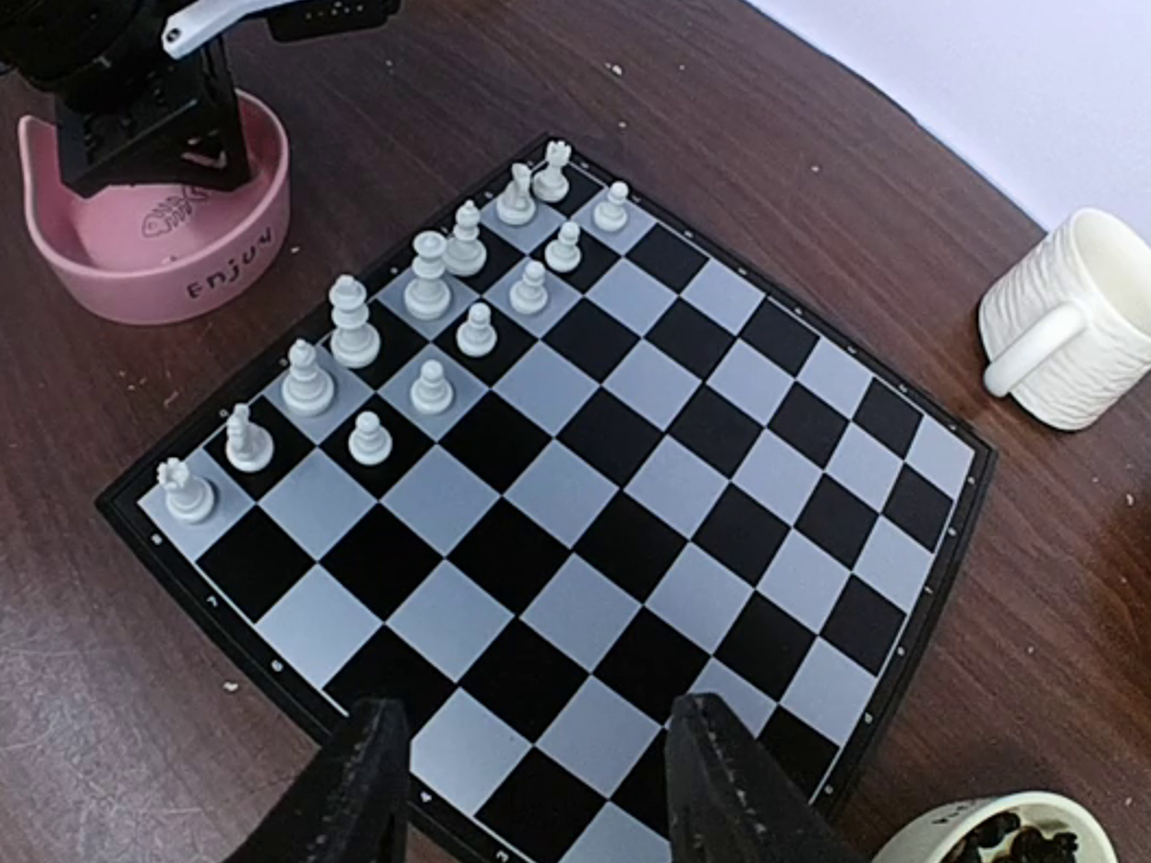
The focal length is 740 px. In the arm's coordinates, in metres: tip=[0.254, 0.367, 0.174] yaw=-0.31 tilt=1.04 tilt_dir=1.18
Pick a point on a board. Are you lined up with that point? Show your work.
Board: pixel (679, 491)
Where the gripper would land if lowered straight down: (478, 770)
Gap right in the picture: about 0.075 m
Gap up in the picture: about 0.103 m
Picture right, in the arm's axes = (cos(yaw), sin(yaw)) = (cos(-0.31), sin(-0.31)) = (0.952, -0.305)
Picture up, in the arm's axes = (-sin(yaw), cos(yaw)) = (0.305, 0.952)
Move = gap right * picture right + gap up * picture up = 0.075 * (0.952, -0.305) + 0.103 * (0.305, 0.952) = (0.103, 0.075) m
Target = tip + move = (0.254, 0.367) + (0.103, 0.075) = (0.357, 0.442) m
Distance to move = sqrt(0.103^2 + 0.075^2) = 0.127 m
Lined up (within 0.02 m)? 0.127 >= 0.02, so no
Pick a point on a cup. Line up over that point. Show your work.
Cup: pixel (1075, 323)
Where the gripper would land if lowered straight down: (478, 770)
Gap right in the picture: about 0.272 m
Gap up in the picture: about 0.160 m
Picture right, in the arm's axes = (cos(yaw), sin(yaw)) = (cos(-0.31), sin(-0.31)) = (0.952, -0.305)
Picture up, in the arm's axes = (-sin(yaw), cos(yaw)) = (0.305, 0.952)
Move = gap right * picture right + gap up * picture up = 0.272 * (0.952, -0.305) + 0.160 * (0.305, 0.952) = (0.308, 0.069) m
Target = tip + move = (0.254, 0.367) + (0.308, 0.069) = (0.562, 0.436) m
Distance to move = sqrt(0.308^2 + 0.069^2) = 0.316 m
Lined up to begin with (within 0.02 m)? 0.316 >= 0.02, so no
